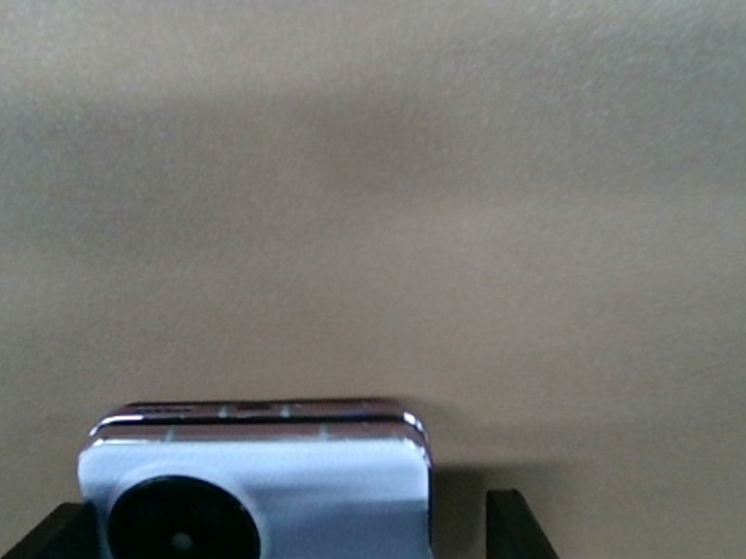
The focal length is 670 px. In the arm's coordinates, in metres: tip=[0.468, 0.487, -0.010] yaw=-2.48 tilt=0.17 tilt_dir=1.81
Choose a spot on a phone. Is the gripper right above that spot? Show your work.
Phone: at (258, 537)
Going straight down, the gripper lands at: (292, 504)
Gap right in the image ≈ -0.004 m
Gap up in the image ≈ 0.011 m, after correcting for the viewing angle (in raw pixels, the point is below the landing spot)
Image right, in the arm's axes = (cos(yaw), sin(yaw)) = (cos(-2.48), sin(-2.48)) = (-0.789, -0.614)
Image up, in the arm's axes = (-sin(yaw), cos(yaw)) = (0.614, -0.789)
Move = gap right * image right + gap up * image up = -0.004 * (-0.789, -0.614) + 0.011 * (0.614, -0.789) = (0.010, -0.006) m
Goal = tip + move = (0.468, 0.487) + (0.010, -0.006) = (0.478, 0.481) m
Length of the move = sqrt(0.010^2 + (-0.006)^2) = 0.012 m
Lined up (within 0.02 m)? 0.012 < 0.02, so yes
